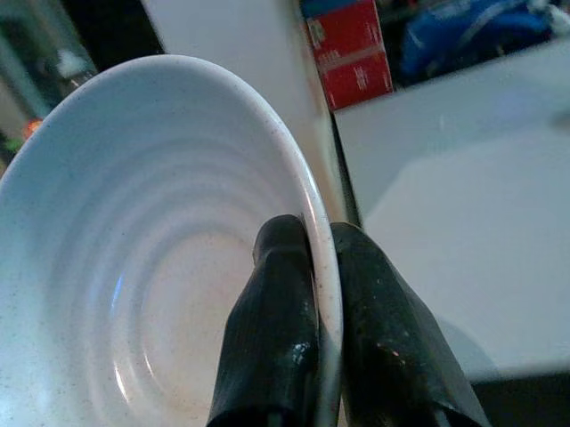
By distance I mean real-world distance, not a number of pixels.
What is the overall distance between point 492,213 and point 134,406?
0.300m

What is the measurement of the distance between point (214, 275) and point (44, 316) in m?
0.075

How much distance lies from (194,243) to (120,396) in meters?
0.065

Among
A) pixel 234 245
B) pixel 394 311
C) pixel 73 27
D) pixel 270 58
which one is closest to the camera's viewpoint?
pixel 394 311

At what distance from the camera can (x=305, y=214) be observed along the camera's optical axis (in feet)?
0.241

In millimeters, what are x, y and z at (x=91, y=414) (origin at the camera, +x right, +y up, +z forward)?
(-73, -77, 137)

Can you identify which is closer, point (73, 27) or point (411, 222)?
point (411, 222)

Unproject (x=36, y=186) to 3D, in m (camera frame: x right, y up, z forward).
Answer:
(-0.096, 0.010, 0.141)

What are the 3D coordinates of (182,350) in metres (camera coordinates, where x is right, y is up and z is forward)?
(-0.038, -0.052, 0.134)

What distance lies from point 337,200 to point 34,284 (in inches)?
10.13

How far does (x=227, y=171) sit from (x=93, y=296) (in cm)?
8.0

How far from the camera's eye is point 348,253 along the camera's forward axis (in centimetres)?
7.2

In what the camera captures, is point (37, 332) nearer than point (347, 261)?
No

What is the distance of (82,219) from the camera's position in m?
0.150

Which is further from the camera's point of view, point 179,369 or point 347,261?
point 179,369

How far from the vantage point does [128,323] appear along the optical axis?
14.7 centimetres

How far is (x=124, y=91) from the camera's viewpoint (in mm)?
120

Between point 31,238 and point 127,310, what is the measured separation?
0.156 ft

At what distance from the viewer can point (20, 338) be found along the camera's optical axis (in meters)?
0.141

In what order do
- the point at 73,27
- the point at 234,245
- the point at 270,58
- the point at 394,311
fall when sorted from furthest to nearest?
the point at 73,27 → the point at 270,58 → the point at 234,245 → the point at 394,311

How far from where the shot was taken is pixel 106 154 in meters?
0.141

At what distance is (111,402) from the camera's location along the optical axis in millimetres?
138

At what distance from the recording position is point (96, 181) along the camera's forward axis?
146mm
